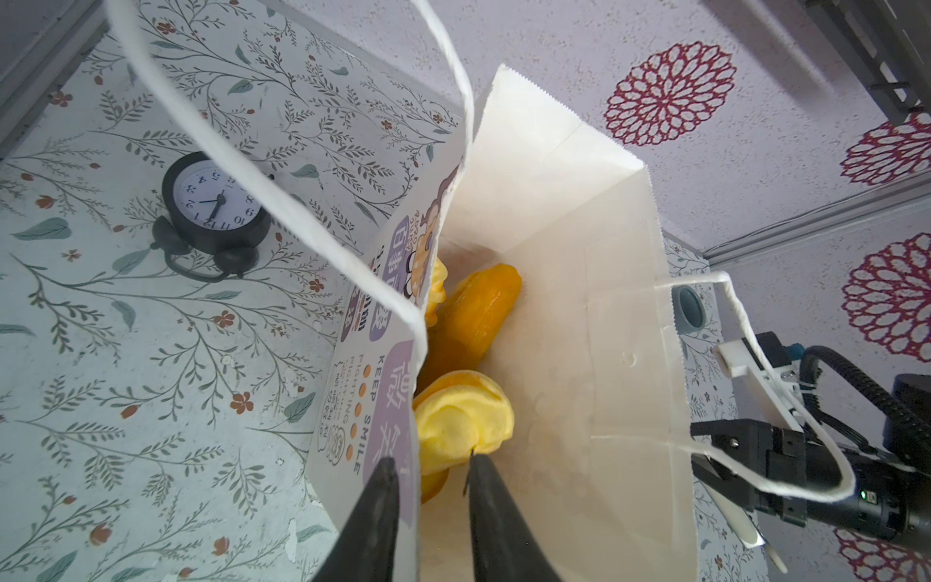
- wrist cam: the paper bag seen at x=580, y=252 above or below the jaws' center line, how far
(Unit: centimetres)
- Moving 1.0 centimetres up aligns it.
- Determine the lateral and vertical displacement of the end effector required to align it with the black alarm clock in the gripper frame. (Unit: centimetres)
- Shift it 20.9 centimetres to the left and 1.4 centimetres up.
- right of the claw: the paper bag?
- yes
